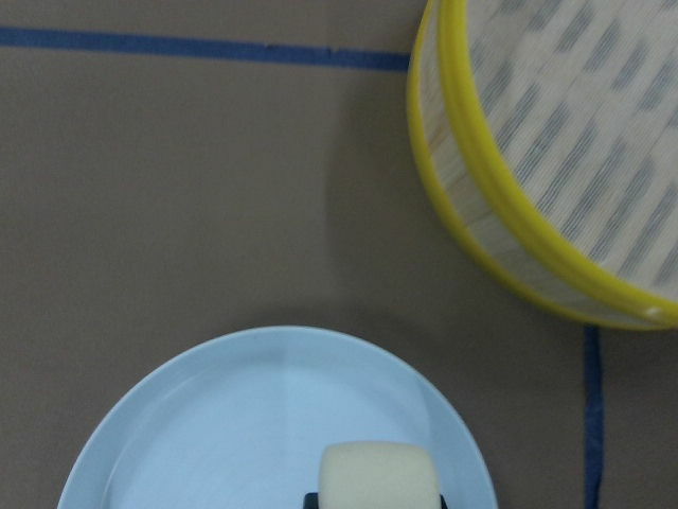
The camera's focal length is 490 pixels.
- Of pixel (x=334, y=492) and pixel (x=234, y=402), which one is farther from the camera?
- Pixel (x=234, y=402).
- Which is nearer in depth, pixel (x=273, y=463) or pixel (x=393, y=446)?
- Pixel (x=393, y=446).
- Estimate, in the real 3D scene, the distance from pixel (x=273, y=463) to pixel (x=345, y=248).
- 11.2 cm.
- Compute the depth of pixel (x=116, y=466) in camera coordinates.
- 22.3 cm.
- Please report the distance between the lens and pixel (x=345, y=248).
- 26.2 cm.
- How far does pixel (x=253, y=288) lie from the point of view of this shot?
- 25.4 cm.
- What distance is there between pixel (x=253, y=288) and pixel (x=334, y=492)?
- 13.7 cm.
